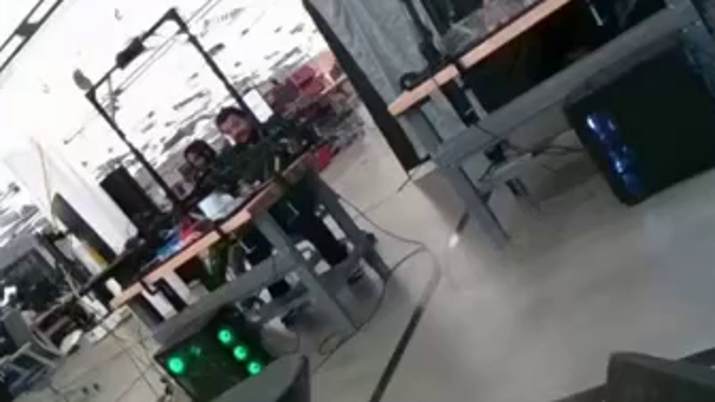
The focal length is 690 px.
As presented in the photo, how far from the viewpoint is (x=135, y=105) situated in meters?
4.218

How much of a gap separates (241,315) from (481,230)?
1361mm

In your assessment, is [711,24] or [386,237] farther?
[386,237]

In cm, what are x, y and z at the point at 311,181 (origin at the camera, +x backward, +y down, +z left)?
(-374.8, -9.4, 23.7)

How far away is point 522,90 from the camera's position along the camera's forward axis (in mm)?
3158

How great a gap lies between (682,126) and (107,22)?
367.5 centimetres

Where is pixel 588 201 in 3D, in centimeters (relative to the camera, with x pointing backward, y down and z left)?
(-302.9, 0.2, -102.5)

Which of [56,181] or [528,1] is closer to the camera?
[528,1]

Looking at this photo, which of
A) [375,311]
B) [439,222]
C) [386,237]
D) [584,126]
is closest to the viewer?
[584,126]

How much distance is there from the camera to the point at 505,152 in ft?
11.489

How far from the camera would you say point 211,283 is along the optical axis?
3680mm

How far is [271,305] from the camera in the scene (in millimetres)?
3852

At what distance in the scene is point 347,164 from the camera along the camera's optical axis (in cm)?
466.5

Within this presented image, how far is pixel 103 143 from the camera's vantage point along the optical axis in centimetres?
470.0

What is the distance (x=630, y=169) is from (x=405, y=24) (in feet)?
4.457

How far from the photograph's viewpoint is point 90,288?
413.0 cm

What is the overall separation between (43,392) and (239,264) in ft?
7.251

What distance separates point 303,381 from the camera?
0.324 feet

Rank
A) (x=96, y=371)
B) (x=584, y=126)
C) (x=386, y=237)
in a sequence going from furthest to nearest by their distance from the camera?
(x=96, y=371) → (x=386, y=237) → (x=584, y=126)

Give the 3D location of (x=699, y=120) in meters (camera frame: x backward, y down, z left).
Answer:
(-2.512, -0.297, -1.260)

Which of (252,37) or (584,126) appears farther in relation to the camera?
(252,37)

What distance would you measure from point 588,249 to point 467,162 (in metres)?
1.001

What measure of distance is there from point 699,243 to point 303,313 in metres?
2.562
